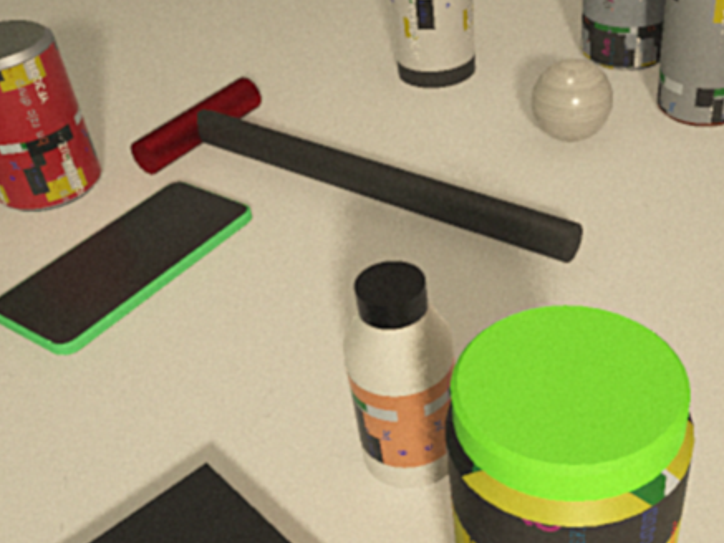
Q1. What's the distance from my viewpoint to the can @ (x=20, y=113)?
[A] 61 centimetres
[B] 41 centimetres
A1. [A] 61 centimetres

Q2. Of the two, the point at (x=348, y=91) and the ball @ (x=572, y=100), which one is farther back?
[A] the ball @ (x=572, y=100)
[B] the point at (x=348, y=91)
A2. [B] the point at (x=348, y=91)

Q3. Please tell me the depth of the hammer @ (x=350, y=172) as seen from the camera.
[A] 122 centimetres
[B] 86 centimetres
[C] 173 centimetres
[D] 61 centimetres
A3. [D] 61 centimetres

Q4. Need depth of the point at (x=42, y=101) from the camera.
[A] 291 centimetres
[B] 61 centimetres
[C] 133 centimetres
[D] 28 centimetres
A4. [B] 61 centimetres

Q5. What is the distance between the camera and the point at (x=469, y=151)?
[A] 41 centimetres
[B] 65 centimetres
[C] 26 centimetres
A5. [B] 65 centimetres

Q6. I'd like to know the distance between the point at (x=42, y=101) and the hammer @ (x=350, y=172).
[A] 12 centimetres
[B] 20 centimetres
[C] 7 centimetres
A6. [B] 20 centimetres

